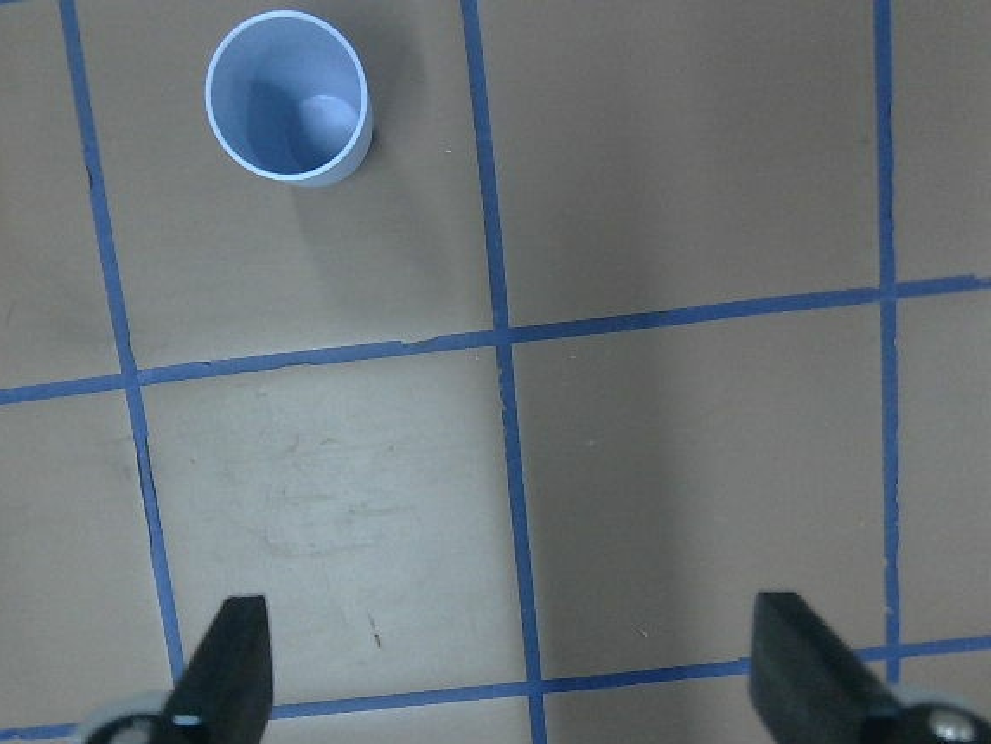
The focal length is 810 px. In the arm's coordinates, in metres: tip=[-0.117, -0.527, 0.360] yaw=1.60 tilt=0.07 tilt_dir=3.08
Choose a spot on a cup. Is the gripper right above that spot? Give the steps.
Cup: at (289, 111)
Going straight down, the gripper lands at: (479, 397)
Gap right in the picture ≈ -0.111 m
Gap up in the picture ≈ 0.175 m
Picture right, in the arm's axes = (cos(yaw), sin(yaw)) = (cos(1.60), sin(1.60)) = (-0.029, 1.000)
Picture up, in the arm's axes = (-sin(yaw), cos(yaw)) = (-1.000, -0.029)
Move = gap right * picture right + gap up * picture up = -0.111 * (-0.029, 1.000) + 0.175 * (-1.000, -0.029) = (-0.172, -0.116) m
New position = tip + move = (-0.117, -0.527) + (-0.172, -0.116) = (-0.289, -0.643) m
Length of the move = sqrt((-0.172)^2 + (-0.116)^2) = 0.207 m
Lined up (within 0.02 m)? 0.207 >= 0.02, so no
